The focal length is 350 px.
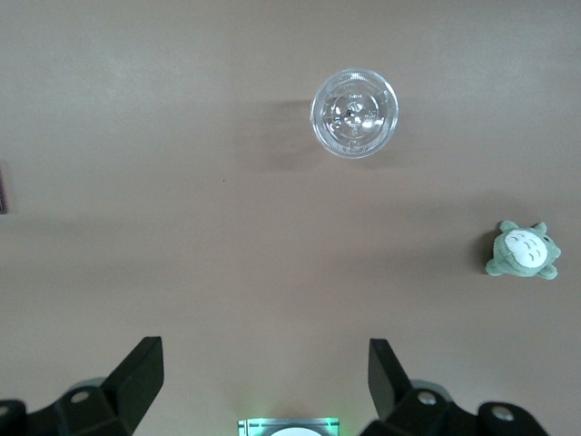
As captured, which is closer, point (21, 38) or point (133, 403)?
point (133, 403)

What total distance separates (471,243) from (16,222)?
746mm

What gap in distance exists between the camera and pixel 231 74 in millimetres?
511

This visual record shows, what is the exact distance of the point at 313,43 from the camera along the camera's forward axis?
0.501 metres

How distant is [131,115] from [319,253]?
36.1cm

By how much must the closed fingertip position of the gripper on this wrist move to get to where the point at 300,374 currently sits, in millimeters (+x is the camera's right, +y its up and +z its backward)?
(26, -226, -481)

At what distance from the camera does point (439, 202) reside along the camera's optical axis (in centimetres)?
56.4

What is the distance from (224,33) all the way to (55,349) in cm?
61.0

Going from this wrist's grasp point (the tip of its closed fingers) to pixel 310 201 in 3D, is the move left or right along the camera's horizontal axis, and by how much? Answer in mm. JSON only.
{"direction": "right", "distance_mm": 38}

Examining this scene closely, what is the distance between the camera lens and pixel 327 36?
499mm

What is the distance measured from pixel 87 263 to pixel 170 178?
208mm

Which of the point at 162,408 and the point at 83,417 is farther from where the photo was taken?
the point at 162,408

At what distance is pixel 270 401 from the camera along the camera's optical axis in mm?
660

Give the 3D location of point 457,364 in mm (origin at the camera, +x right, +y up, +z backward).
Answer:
(305, -268, -644)

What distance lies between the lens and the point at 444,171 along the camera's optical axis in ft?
1.810

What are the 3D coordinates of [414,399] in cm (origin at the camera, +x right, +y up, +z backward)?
(3.6, -5.4, -10.4)

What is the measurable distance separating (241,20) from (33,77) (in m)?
0.317

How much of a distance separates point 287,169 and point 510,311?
0.467 meters

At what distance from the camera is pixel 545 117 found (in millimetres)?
532

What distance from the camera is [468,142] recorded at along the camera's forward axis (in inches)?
21.28

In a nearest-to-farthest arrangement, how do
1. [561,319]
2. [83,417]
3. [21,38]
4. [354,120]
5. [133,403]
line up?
[83,417], [133,403], [354,120], [21,38], [561,319]

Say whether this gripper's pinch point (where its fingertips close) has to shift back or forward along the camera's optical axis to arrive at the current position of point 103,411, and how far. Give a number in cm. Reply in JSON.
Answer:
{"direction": "back", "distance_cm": 6.2}

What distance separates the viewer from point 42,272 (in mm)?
586

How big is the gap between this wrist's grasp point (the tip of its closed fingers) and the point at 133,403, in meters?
0.061

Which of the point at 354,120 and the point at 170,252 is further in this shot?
the point at 170,252

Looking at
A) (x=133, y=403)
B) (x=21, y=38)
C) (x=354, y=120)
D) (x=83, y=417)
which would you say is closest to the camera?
(x=83, y=417)

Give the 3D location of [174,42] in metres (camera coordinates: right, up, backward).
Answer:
(-0.169, 0.253, -0.498)
